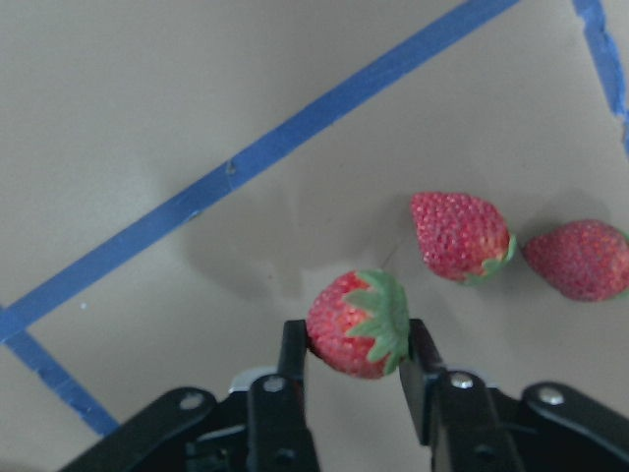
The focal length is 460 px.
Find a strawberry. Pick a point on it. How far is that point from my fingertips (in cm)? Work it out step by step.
Where the fingertips would meet: at (355, 346), depth ~ 15.9 cm
Strawberry: at (357, 322), depth ~ 12.9 cm
Forward = object depth - fingertip depth = 12.9 - 15.9 = -3.0 cm
Right of the fingertips ~ -0.2 cm
Down from the fingertips ~ -1.4 cm
Total distance = sqrt(forward**2 + right**2 + down**2) = sqrt((-3.0)**2 + (-0.2)**2 + (-1.4)**2) = 3.3 cm
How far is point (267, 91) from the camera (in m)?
0.155
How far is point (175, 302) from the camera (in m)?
0.171
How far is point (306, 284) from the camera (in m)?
0.177
